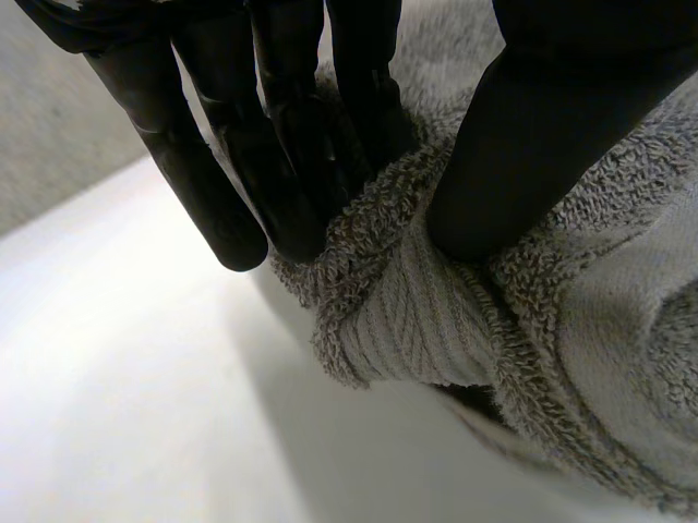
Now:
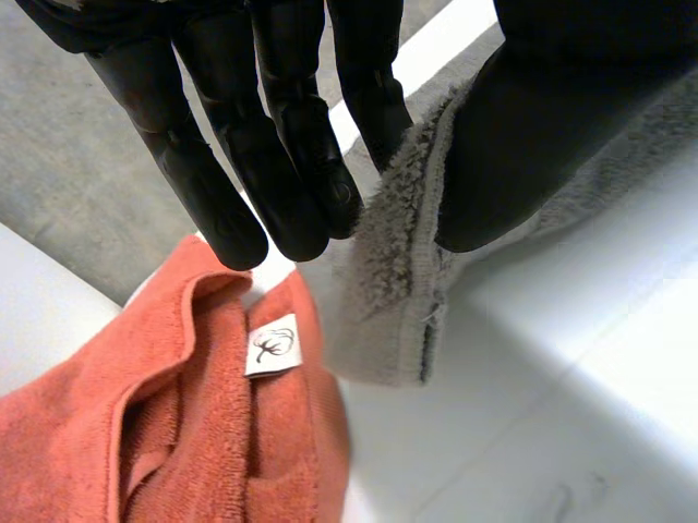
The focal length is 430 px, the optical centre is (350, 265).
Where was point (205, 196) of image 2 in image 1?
on the gripper
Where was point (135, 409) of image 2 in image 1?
out of view
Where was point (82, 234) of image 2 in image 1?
out of view
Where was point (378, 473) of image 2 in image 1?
out of view
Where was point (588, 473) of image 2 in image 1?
out of view
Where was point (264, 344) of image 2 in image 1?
out of view
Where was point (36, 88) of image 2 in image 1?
out of view
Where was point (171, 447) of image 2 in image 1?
out of view
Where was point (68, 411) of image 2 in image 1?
out of view
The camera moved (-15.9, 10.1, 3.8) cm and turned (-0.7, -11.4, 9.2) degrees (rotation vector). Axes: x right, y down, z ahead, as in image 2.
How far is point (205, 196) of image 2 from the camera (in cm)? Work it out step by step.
Same point in image 1: it moves with the camera, so can't triangulate
Depth by eye ≈ 11.7 cm
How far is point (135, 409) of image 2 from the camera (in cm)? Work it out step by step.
Same point in image 1: out of view, so can't triangulate
Depth by eye ≈ 23.3 cm
